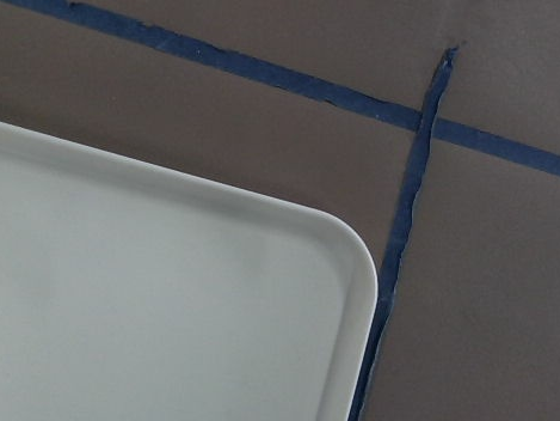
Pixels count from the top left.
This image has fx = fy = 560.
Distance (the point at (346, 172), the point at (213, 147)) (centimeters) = 6
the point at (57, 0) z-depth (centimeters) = 24
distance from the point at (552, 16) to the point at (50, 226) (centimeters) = 25
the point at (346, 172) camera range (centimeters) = 25
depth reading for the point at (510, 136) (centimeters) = 27
